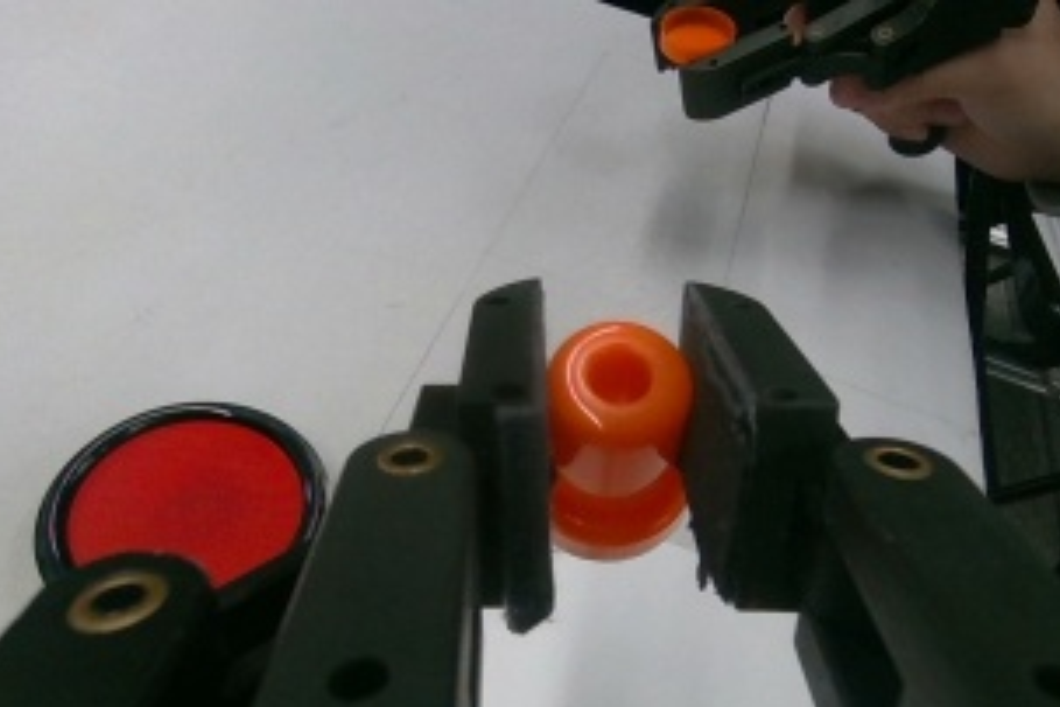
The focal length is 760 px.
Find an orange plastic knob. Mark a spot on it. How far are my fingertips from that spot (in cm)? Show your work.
Where the fingertips would meet: at (593, 387), depth ~ 10.8 cm
Orange plastic knob: at (617, 369), depth ~ 10.4 cm
Ahead = object depth - fingertip depth = 10.4 - 10.8 = -0.4 cm
Right of the fingertips ~ 0.3 cm
Down from the fingertips ~ -0.2 cm
Distance = sqrt(ahead**2 + right**2 + down**2) = sqrt((-0.4)**2 + 0.3**2 + (-0.2)**2) = 0.5 cm
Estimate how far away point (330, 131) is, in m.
0.319
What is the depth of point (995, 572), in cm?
6.1
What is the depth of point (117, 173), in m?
0.277
